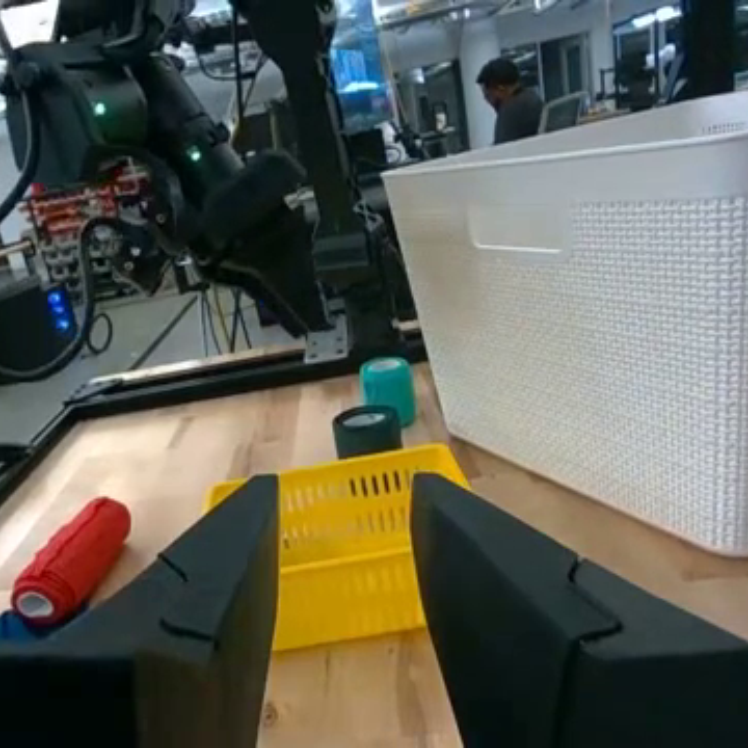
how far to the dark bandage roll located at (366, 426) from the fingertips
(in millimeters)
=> It's 375 millimeters.
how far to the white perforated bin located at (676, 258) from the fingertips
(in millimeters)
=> It's 254 millimeters.
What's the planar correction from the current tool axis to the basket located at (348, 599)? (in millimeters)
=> The gripper should go 20 millimeters right and 162 millimeters down.
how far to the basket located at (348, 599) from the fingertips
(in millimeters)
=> It's 245 millimeters.
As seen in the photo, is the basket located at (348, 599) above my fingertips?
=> No.
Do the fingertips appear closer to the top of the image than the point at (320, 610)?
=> Yes.
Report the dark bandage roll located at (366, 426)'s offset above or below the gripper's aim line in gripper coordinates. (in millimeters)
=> It's 139 millimeters down.
